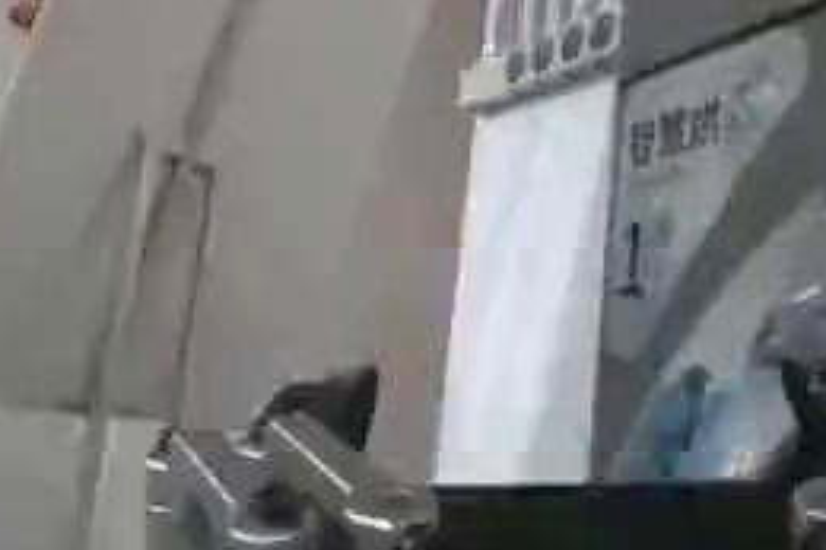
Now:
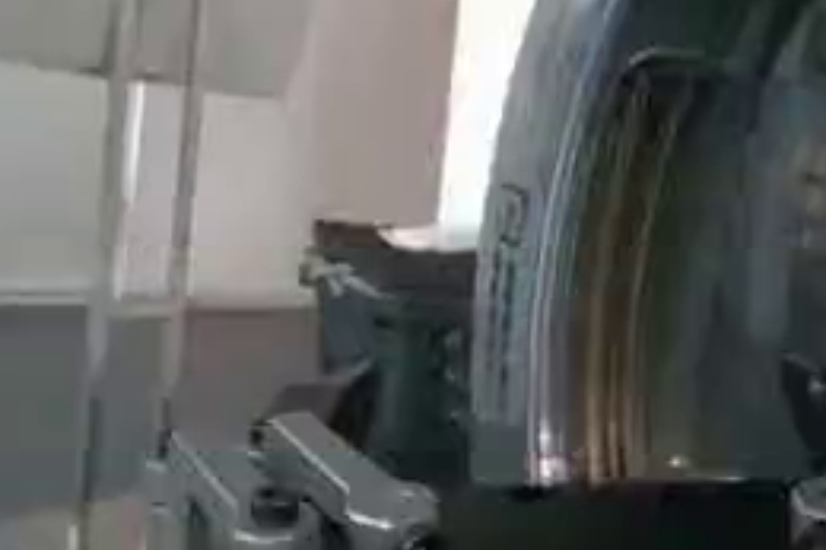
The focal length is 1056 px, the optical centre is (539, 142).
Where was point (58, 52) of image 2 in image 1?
[39, 390]
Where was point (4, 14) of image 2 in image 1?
out of view
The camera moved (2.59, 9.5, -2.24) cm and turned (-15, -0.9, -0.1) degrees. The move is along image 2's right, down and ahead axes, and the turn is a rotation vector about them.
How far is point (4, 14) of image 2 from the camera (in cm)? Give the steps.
In image 1: out of view, so can't triangulate
Depth ~ 158.3 cm
